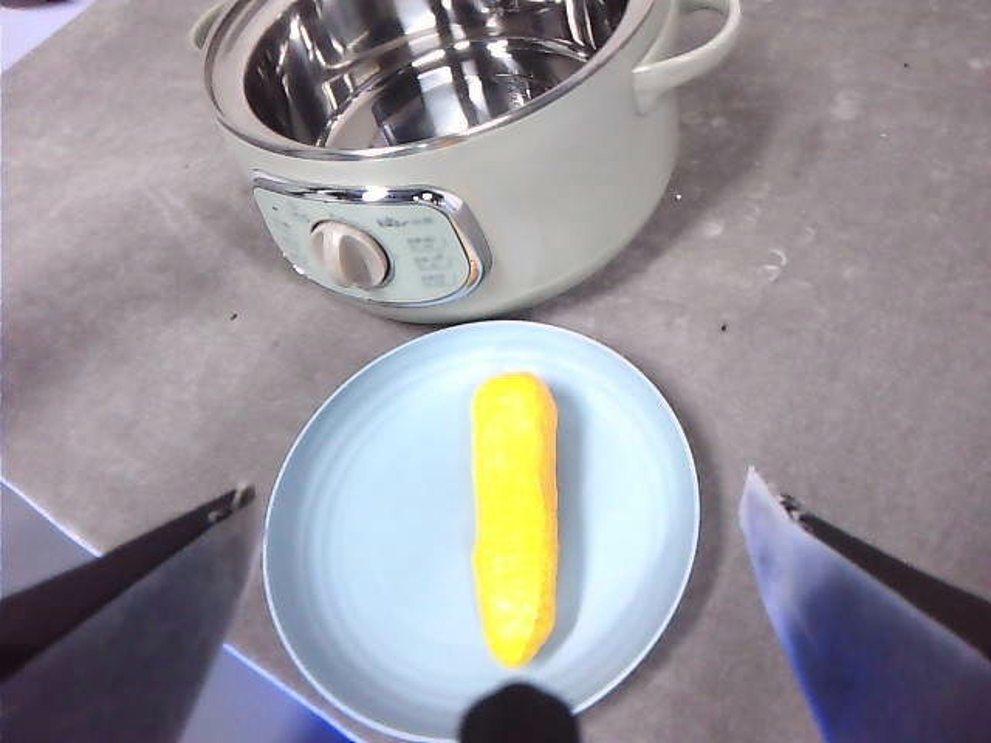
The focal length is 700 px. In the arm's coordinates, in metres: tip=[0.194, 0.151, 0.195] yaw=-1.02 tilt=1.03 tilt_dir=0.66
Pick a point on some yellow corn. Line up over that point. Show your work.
Yellow corn: pixel (514, 410)
Where the gripper would land: (584, 714)
Error right in the image ≈ -0.020 m
Error up in the image ≈ 0.118 m
Image right, in the arm's axes = (cos(yaw), sin(yaw)) = (cos(-1.02), sin(-1.02)) = (0.523, -0.852)
Image up, in the arm's axes = (-sin(yaw), cos(yaw)) = (0.852, 0.523)
Move = error right · image right + error up · image up = -0.020 · (0.523, -0.852) + 0.118 · (0.852, 0.523) = (0.090, 0.079) m
Target = tip + move = (0.194, 0.151) + (0.090, 0.079) = (0.284, 0.230) m
Distance to move = √(0.090² + 0.079²) = 0.120 m
Lined up already (within 0.02 m)? 0.120 ≥ 0.02, so no
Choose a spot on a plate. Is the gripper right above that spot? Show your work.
Plate: pixel (369, 525)
Where the gripper would land: (584, 714)
Error right in the image ≈ -0.099 m
Error up in the image ≈ 0.085 m
Image right, in the arm's axes = (cos(yaw), sin(yaw)) = (cos(-1.02), sin(-1.02)) = (0.523, -0.852)
Image up, in the arm's axes = (-sin(yaw), cos(yaw)) = (0.852, 0.523)
Move = error right · image right + error up · image up = -0.099 · (0.523, -0.852) + 0.085 · (0.852, 0.523) = (0.021, 0.129) m
Target = tip + move = (0.194, 0.151) + (0.021, 0.129) = (0.215, 0.280) m
Distance to move = √(0.021² + 0.129²) = 0.131 m
Lined up (within 0.02 m)? 0.131 ≥ 0.02, so no
